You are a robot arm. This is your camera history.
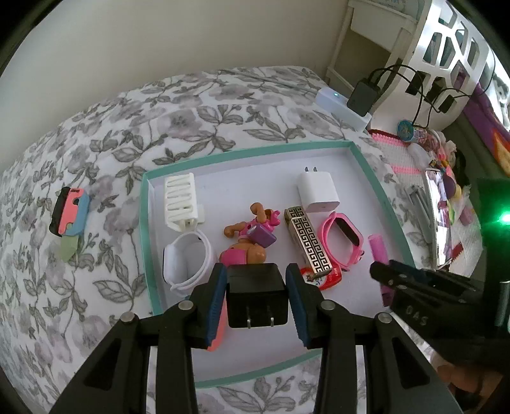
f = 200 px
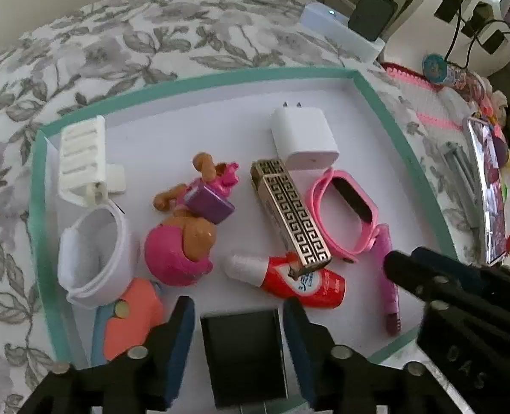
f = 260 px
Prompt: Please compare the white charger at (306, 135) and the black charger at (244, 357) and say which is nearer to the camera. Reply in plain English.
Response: The black charger, by the look of it.

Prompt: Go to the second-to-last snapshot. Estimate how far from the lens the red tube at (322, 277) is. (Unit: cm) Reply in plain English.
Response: It's about 17.9 cm away.

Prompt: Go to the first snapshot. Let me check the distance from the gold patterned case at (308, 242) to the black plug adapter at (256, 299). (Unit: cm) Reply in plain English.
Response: Straight line: 10.2 cm.

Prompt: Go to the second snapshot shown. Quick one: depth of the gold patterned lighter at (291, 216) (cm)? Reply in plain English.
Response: 15.5 cm, roughly.

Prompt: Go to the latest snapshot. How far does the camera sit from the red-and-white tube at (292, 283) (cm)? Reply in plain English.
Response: The camera is 14.7 cm from the red-and-white tube at (292, 283).

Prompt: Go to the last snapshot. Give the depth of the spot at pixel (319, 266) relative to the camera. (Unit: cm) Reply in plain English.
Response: 14.6 cm or so.

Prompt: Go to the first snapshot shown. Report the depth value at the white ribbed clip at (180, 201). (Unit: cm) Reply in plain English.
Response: Its depth is about 17.0 cm.

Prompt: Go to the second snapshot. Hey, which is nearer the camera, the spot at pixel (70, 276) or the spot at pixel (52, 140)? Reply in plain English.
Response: It looks like the spot at pixel (70, 276) is nearer.

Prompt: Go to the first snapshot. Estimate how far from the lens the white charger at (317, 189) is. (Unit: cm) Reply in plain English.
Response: Maybe 21.2 cm.

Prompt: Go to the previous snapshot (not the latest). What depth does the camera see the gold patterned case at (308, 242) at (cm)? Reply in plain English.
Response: Estimated at 18.7 cm.

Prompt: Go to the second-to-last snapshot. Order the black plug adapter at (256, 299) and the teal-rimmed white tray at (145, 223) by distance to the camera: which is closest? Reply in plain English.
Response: The black plug adapter is nearer the lens.

